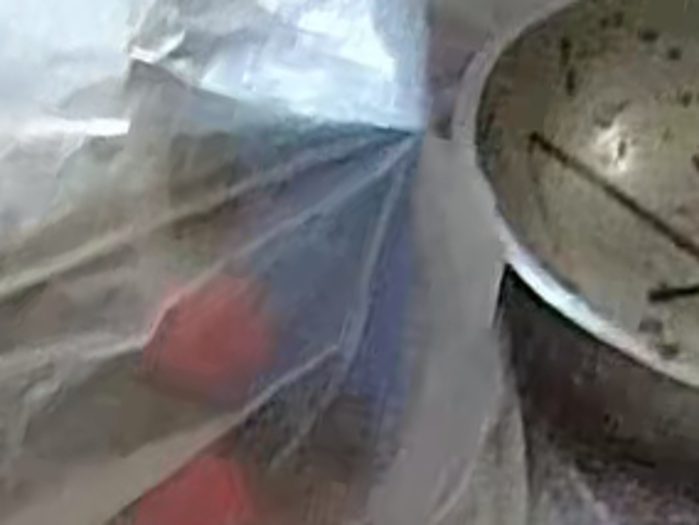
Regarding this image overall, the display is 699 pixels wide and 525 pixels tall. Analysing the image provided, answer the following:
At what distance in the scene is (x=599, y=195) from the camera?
2.544ft

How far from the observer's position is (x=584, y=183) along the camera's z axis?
77.7 centimetres

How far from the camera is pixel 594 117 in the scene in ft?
2.68

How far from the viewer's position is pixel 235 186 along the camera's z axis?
456 mm

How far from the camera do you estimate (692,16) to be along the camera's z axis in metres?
0.80

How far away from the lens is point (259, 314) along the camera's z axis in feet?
1.51

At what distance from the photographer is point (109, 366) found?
1.490 ft

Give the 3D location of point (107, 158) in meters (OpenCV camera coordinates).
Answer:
(-0.065, -0.028, 0.451)

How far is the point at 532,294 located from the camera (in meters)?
0.62

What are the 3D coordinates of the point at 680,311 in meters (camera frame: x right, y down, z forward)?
(0.155, 0.023, 0.763)

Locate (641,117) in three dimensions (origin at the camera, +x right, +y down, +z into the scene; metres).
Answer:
(0.147, -0.073, 0.822)

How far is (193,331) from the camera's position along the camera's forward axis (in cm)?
45.6
